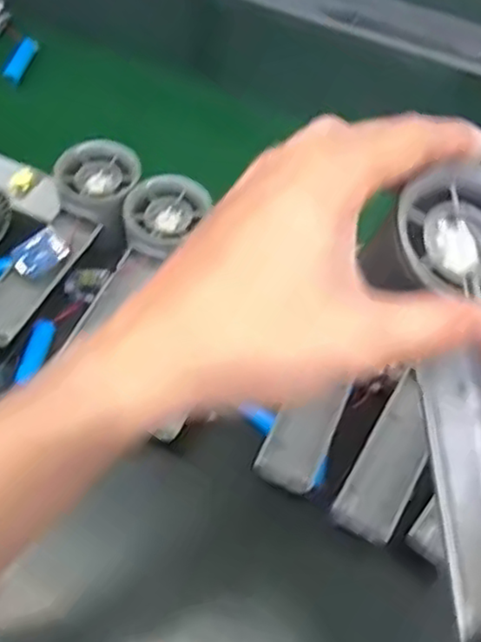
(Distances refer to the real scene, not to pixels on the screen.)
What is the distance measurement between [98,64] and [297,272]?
63.1cm

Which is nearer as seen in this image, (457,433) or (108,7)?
(457,433)

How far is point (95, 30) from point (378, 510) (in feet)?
1.927

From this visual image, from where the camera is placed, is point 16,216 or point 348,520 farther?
point 16,216

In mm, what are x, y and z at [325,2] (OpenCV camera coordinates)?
(86, -324, 695)

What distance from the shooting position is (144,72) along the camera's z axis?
2.630 feet

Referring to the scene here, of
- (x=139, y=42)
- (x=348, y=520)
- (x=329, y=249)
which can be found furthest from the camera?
(x=139, y=42)

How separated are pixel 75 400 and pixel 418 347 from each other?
0.107 m

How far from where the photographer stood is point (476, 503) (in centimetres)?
25.2

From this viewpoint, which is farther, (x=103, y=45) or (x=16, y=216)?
(x=103, y=45)

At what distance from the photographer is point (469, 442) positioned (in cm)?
25.8

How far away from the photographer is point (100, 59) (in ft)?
2.456

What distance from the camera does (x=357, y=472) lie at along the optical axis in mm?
391

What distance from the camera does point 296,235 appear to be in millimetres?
204

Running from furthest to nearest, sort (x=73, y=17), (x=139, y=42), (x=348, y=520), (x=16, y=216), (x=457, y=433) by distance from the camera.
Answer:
1. (x=139, y=42)
2. (x=73, y=17)
3. (x=16, y=216)
4. (x=348, y=520)
5. (x=457, y=433)

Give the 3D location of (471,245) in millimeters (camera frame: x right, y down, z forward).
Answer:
(88, -29, 263)

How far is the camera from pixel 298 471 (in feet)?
1.281

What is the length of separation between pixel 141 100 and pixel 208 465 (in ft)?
1.609

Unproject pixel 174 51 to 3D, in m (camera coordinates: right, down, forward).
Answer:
(-0.079, -0.322, 0.817)

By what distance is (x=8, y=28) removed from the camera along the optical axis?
636 millimetres

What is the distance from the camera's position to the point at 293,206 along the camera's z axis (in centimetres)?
20.6

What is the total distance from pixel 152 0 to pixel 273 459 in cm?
58.8
